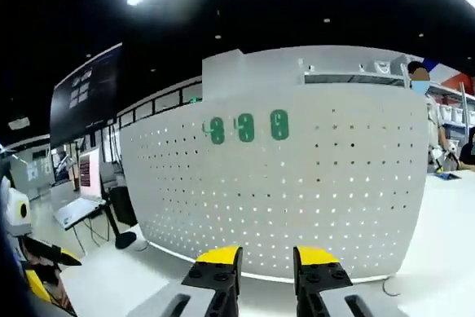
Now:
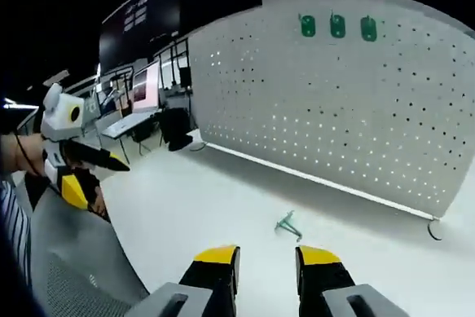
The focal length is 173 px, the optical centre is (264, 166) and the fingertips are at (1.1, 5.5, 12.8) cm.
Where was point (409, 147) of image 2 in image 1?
[356, 220]
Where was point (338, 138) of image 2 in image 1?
[278, 232]
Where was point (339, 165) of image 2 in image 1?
[285, 255]
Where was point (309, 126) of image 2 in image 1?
[245, 224]
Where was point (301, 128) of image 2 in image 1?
[238, 226]
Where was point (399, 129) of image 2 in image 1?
[342, 210]
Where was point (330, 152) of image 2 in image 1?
[273, 246]
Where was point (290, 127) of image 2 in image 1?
[226, 226]
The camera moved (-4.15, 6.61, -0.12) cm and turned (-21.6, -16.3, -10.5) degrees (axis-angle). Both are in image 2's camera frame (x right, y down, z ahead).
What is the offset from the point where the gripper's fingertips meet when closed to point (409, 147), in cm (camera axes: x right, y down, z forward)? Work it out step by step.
In image 1: (356, 220)
Lens distortion: too large to triangulate
Estimated depth: about 21.5 cm
Right of the camera: about 24.6 cm
Down from the camera: about -3.2 cm
From the fingertips = (right, down, depth) - fingertips = (24.6, -3.2, 21.5) - (1.1, 5.5, 12.8) = (23.5, -8.7, 8.7) cm
Between the fingers? no
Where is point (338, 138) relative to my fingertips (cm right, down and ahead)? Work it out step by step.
In image 1: (278, 232)
Lens distortion: too large to triangulate
Estimated depth: about 29.5 cm
Right of the camera: about 13.7 cm
Down from the camera: about -5.0 cm
From the fingertips = (right, down, depth) - fingertips = (13.7, -5.0, 29.5) - (1.1, 5.5, 12.8) = (12.6, -10.5, 16.7) cm
Between the fingers? no
